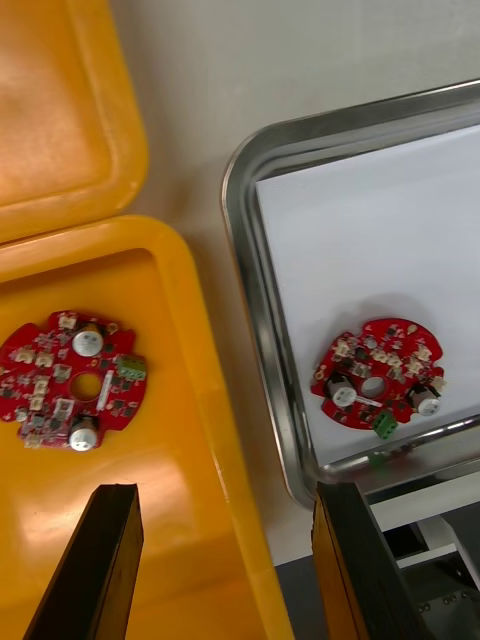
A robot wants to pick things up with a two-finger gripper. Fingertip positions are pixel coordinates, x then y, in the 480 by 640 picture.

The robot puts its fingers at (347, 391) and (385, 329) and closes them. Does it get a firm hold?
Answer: No

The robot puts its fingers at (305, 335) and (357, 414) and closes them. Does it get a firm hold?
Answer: Yes

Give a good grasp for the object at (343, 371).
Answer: [[331, 413], [402, 305]]

